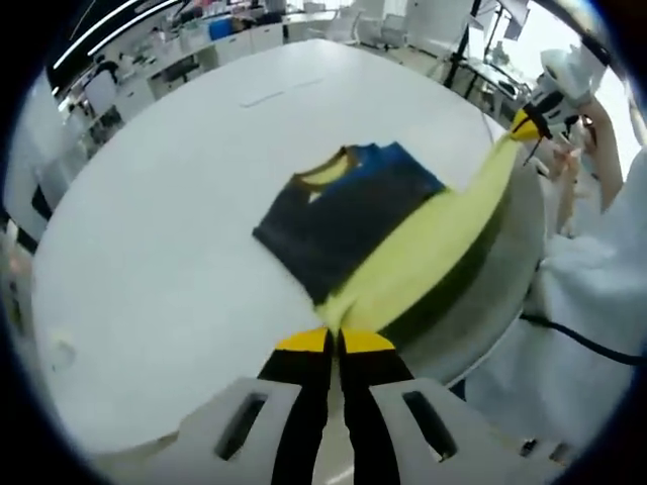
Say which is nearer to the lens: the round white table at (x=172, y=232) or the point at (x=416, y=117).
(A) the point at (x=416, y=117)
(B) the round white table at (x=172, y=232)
B
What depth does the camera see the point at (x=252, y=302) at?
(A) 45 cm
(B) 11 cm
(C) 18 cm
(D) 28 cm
D
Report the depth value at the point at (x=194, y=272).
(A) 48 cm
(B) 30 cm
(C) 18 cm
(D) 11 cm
B
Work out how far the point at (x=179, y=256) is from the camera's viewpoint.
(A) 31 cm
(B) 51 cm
A
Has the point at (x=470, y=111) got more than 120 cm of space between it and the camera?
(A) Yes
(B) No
B
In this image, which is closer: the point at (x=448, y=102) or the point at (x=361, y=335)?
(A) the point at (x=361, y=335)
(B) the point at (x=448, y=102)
A
